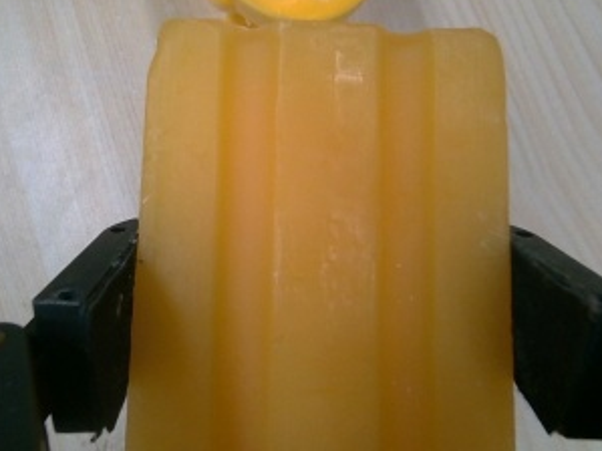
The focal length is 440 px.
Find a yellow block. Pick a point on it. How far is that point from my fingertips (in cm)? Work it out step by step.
Where the fingertips would meet: at (303, 242), depth ≈ 11.2 cm
Yellow block: at (321, 301), depth ≈ 7.8 cm
Forward = object depth − fingertip depth = 7.8 − 11.2 = -3.4 cm
Right of the fingertips ≈ 0.0 cm
Down from the fingertips ≈ 0.8 cm
Straight-line distance = √(forward² + right² + down²) = √((-3.4)² + 0.0² + 0.8²) = 3.5 cm
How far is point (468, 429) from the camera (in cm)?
7.6
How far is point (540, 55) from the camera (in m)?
0.191
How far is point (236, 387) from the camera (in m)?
0.077
